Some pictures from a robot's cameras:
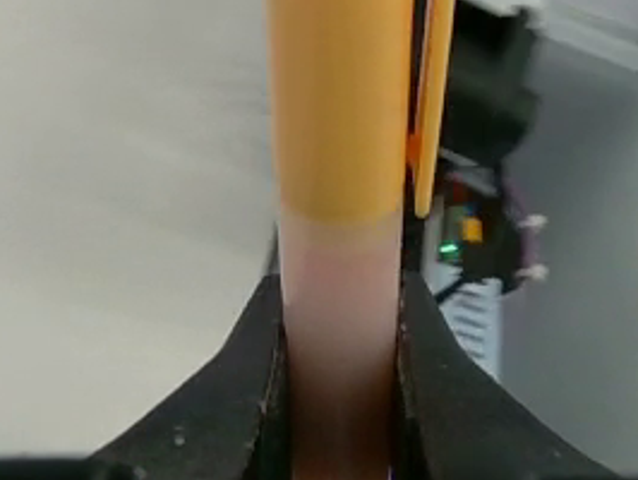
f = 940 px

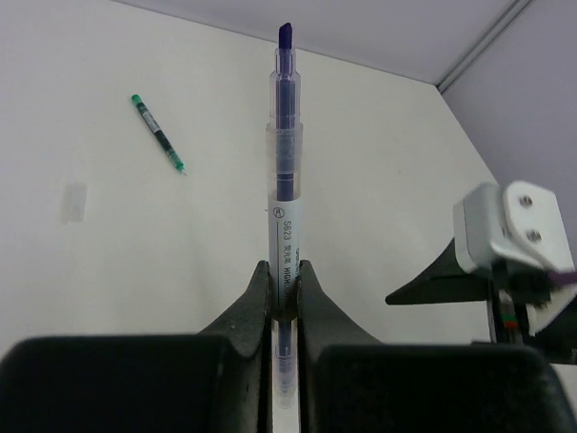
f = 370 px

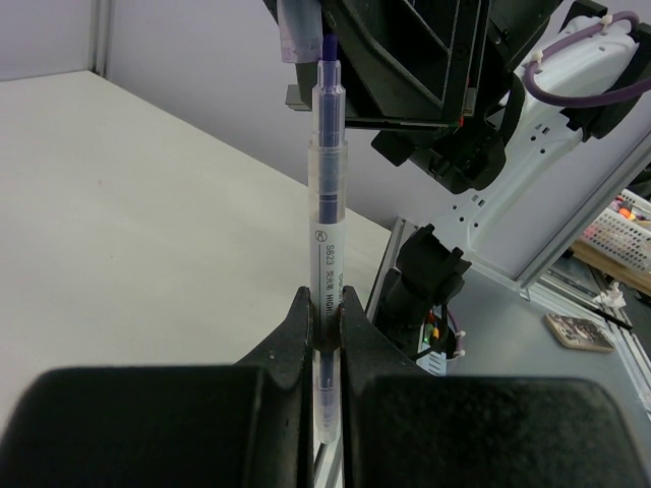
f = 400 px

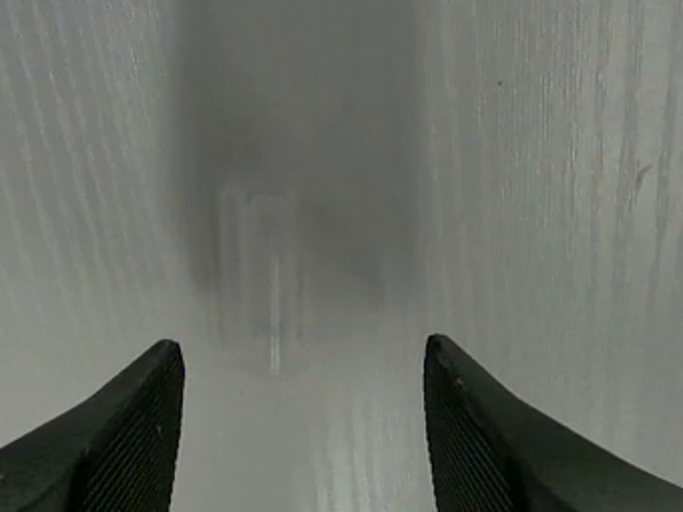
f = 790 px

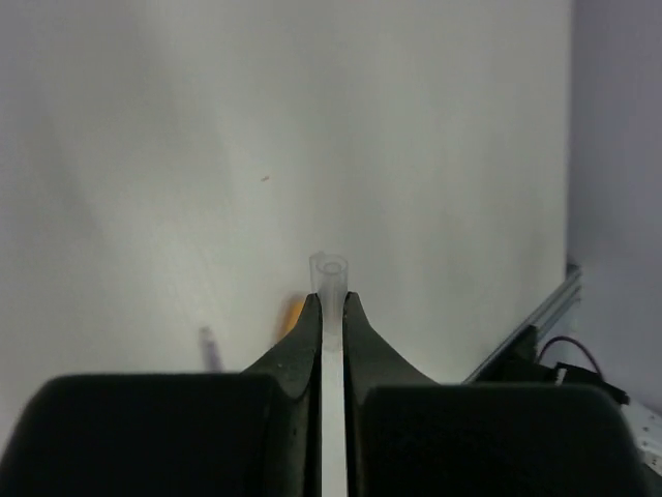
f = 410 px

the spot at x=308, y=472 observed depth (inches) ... 2.7
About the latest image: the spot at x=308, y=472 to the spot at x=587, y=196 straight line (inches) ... 31.9
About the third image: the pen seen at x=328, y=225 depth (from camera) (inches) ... 4.3
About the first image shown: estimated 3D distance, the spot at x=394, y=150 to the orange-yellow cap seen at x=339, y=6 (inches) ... 0.8
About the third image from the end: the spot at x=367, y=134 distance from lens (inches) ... 31.2
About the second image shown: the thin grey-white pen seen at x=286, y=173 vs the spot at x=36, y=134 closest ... thin grey-white pen seen at x=286, y=173
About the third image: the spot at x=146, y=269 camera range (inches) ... 18.9
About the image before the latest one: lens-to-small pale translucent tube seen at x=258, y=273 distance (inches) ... 6.2
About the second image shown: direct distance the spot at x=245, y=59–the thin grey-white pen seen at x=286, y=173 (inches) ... 21.9
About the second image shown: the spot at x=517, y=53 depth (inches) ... 31.6
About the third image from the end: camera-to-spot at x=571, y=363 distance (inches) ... 27.1
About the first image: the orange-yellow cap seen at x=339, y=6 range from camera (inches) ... 3.2
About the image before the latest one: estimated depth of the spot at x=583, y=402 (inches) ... 6.8
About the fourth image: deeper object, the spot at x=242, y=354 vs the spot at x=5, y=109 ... spot at x=242, y=354
